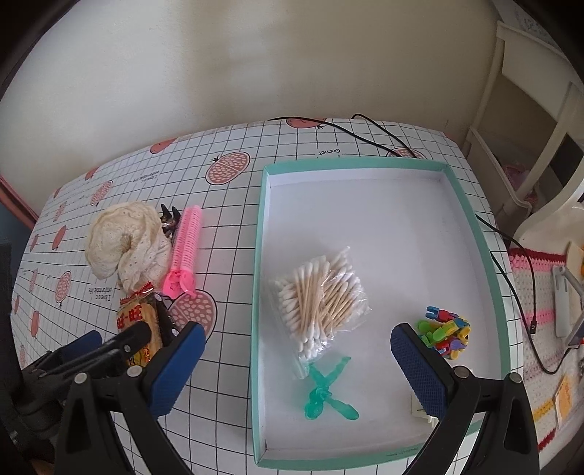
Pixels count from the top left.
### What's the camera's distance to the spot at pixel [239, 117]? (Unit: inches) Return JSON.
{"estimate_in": 15.6}

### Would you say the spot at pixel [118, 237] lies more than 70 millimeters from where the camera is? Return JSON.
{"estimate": true}

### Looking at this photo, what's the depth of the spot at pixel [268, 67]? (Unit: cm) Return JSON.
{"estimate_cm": 29.5}

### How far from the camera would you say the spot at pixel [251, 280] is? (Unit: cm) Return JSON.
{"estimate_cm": 21.4}

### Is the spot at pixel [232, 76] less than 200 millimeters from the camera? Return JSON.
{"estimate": false}

